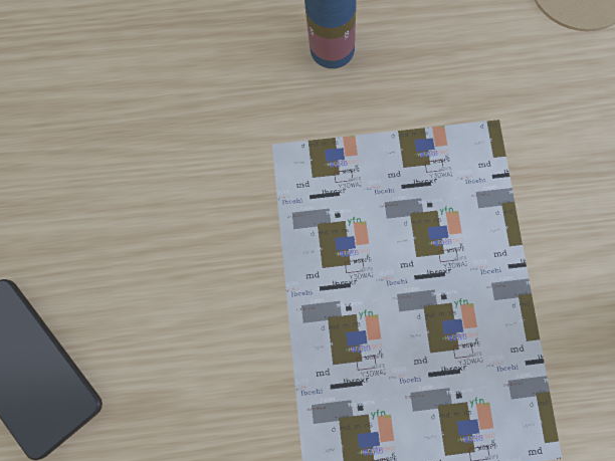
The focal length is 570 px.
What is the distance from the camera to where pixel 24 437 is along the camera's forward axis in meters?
0.471

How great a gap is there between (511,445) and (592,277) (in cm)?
15.9

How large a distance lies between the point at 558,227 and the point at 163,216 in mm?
349

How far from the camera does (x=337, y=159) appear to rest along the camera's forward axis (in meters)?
0.513

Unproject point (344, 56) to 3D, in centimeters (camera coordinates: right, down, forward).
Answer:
(3.4, -15.8, 51.7)

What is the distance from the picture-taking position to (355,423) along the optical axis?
0.463 m

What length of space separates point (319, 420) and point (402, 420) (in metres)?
0.069

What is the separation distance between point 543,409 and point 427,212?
19.1 centimetres

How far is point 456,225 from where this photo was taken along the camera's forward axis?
0.493m

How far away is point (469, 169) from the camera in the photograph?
50.3cm

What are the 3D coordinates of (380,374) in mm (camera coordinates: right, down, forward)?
(61, 120, 470)

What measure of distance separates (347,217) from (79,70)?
286 millimetres

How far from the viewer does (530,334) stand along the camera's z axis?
1.536 feet

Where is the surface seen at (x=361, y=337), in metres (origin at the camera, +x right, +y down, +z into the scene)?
(0.046, 0.091, 0.477)

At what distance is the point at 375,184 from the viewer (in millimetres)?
506

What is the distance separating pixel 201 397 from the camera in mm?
476

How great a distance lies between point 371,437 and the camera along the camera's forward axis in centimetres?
45.9
